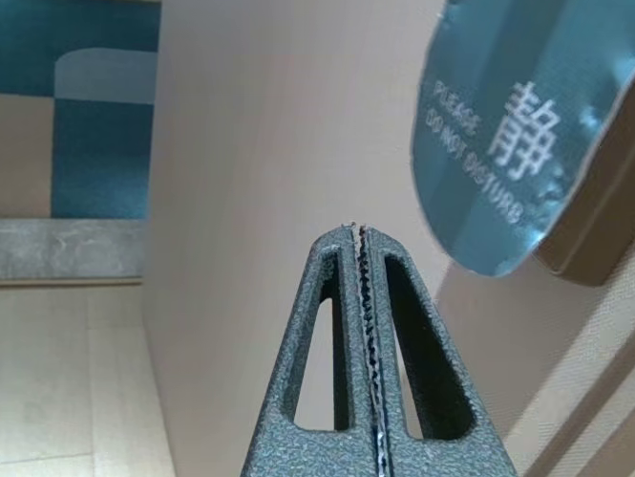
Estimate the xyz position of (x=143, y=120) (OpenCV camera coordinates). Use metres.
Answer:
(-0.573, -0.383, 2.029)

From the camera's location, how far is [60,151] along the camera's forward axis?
178.3cm

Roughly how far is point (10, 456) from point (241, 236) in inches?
27.60

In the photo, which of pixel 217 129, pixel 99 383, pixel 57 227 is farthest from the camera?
pixel 57 227

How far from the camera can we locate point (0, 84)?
6.690ft

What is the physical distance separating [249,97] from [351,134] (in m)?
0.228

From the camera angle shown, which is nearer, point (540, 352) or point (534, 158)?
point (534, 158)

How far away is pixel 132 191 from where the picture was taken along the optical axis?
5.549 ft

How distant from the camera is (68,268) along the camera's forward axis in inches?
54.47

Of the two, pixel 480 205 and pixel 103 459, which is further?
pixel 103 459

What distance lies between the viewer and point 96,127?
1.937 meters

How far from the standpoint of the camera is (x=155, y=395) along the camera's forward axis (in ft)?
3.834

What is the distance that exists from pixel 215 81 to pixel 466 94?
542 millimetres

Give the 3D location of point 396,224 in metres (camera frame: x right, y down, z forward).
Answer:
(0.044, -0.007, 0.344)

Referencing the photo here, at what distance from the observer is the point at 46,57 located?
227.2 centimetres

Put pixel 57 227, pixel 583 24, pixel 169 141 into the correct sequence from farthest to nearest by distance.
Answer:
1. pixel 57 227
2. pixel 169 141
3. pixel 583 24

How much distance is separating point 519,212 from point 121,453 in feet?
3.402

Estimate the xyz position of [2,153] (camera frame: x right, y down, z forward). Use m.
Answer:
(-0.890, -0.238, 1.714)

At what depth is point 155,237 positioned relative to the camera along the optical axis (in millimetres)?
1143

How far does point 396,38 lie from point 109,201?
1.424 meters

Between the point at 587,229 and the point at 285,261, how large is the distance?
12.55 inches

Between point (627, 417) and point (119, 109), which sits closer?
point (627, 417)

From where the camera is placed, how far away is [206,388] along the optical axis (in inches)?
31.59
